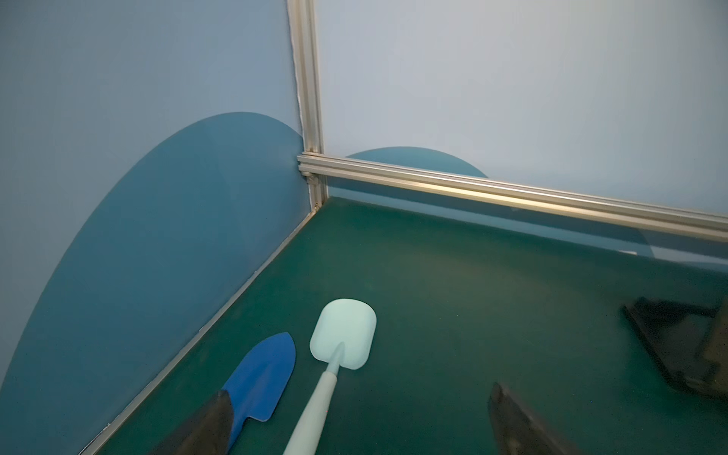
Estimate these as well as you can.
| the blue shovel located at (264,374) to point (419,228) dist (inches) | 14.2 |
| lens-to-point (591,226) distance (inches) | 18.1 |
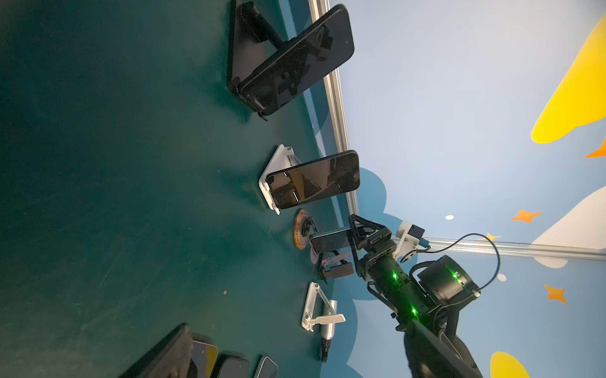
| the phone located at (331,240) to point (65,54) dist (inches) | 16.7 |
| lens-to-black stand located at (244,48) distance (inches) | 11.4 |
